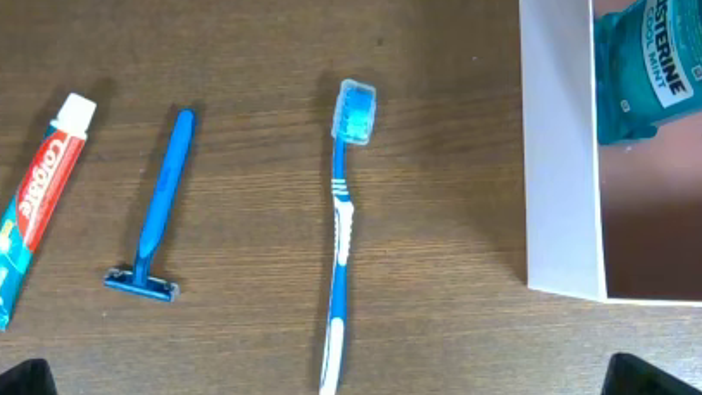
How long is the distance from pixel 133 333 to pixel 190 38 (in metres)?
0.184

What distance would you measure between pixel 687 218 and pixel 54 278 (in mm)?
387

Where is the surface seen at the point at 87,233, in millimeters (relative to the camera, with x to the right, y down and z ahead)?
(-160, 22, 333)

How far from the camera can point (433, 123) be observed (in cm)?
35.0

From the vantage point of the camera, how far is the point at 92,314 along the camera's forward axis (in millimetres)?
328

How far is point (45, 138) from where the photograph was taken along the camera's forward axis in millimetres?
338

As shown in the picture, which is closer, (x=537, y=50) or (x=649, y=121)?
(x=649, y=121)

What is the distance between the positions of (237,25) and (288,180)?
0.105 metres

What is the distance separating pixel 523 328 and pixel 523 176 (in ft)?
0.302

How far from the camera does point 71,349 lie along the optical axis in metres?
0.326

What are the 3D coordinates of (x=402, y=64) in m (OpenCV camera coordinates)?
(0.032, -0.084, 0.353)

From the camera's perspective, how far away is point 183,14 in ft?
1.149

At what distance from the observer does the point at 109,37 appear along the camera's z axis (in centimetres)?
34.6

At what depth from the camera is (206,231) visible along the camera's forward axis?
1.104ft

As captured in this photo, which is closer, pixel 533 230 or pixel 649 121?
pixel 649 121

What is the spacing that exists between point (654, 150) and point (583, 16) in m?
0.130

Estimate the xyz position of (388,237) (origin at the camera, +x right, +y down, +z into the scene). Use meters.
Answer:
(0.023, 0.024, 0.341)

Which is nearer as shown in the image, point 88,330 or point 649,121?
point 649,121

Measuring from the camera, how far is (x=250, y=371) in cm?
32.9

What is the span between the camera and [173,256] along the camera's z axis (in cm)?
33.4

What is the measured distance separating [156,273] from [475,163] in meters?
0.205
